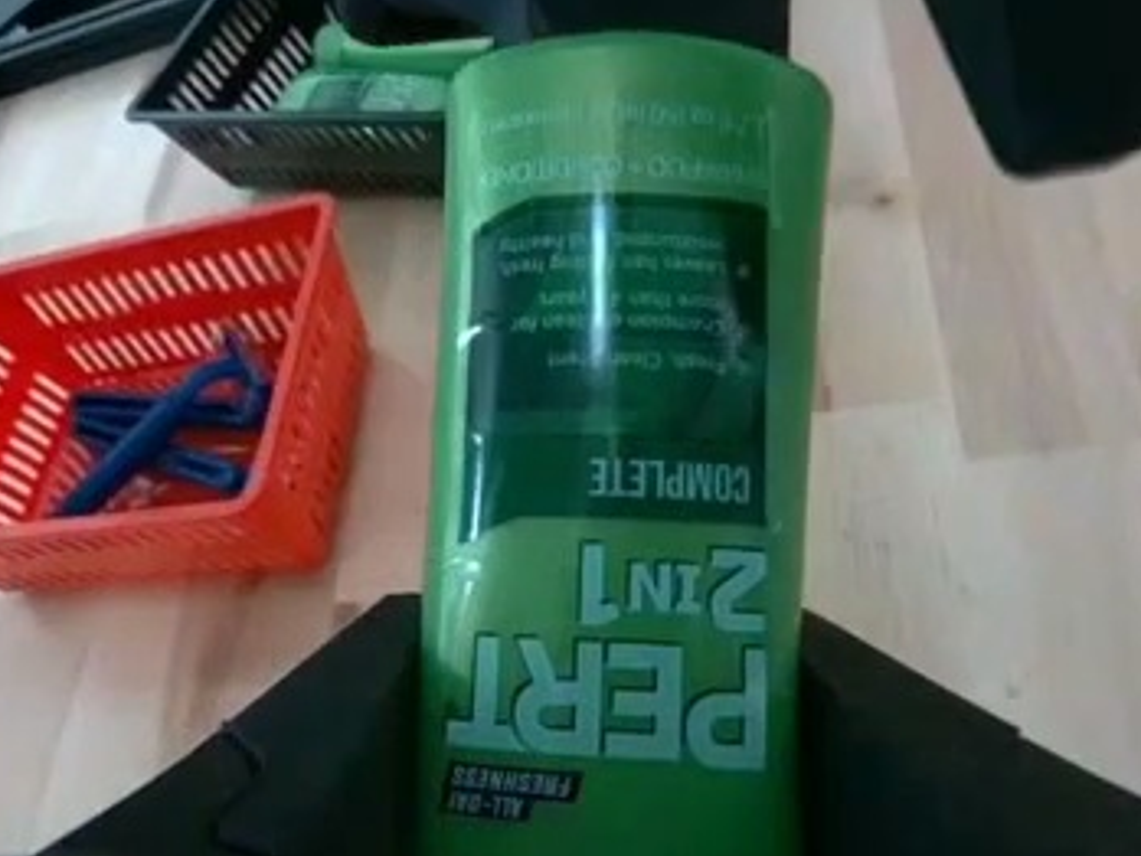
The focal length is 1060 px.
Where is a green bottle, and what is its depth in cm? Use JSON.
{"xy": [616, 423], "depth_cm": 8.6}
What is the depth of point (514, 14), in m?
0.144
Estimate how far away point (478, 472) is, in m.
0.089
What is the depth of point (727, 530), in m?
0.085
